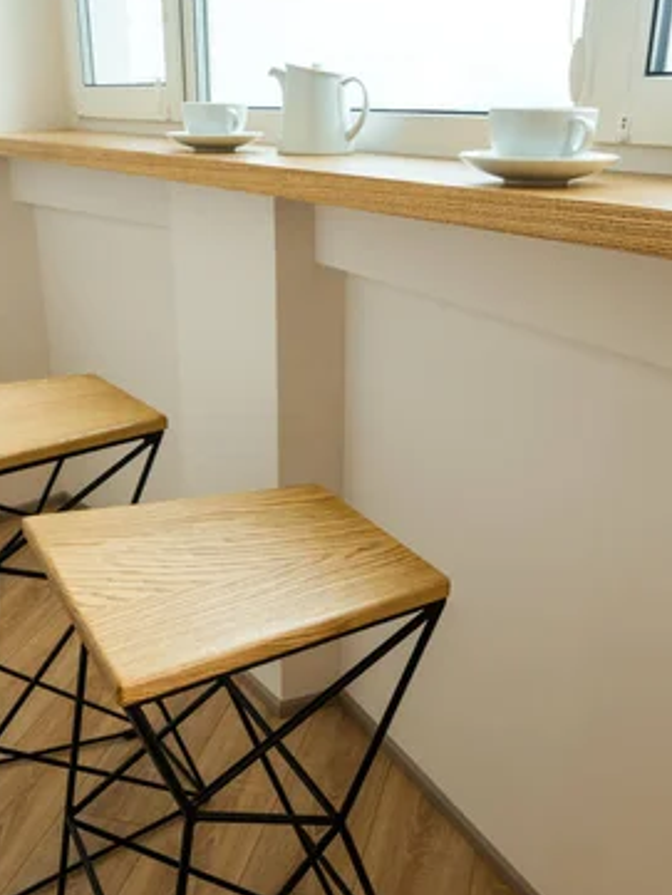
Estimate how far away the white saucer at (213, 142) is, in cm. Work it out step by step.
Endpoints: (169, 136), (257, 137)
True size ≈ 15.6 cm
Size in the image = √((257 - 169)² + (137 - 136)²) = 88 px
Focal length ≈ 980 px
Depth = focal length · true size / size in the image = 980 · 15.6 / 88 = 173.7 cm
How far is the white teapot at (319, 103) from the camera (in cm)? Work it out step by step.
Endpoints: (281, 108), (369, 108)
True size ≈ 13.9 cm
Size in the image = 369 - 281 = 88 px
Depth = focal length · true size / size in the image = 980 · 13.9 / 88 = 154.8 cm
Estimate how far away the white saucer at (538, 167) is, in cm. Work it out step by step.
Endpoints: (463, 163), (617, 161)
True size ≈ 16.4 cm
Size in the image = √((617 - 463)² + (163 - 161)²) = 154 px
Depth = focal length · true size / size in the image = 980 · 16.4 / 154 = 104.4 cm
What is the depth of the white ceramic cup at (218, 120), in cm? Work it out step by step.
Endpoints: (181, 119), (247, 119)
True size ≈ 11.4 cm
Size in the image = 247 - 181 = 66 px
Depth = focal length · true size / size in the image = 980 · 11.4 / 66 = 169.3 cm
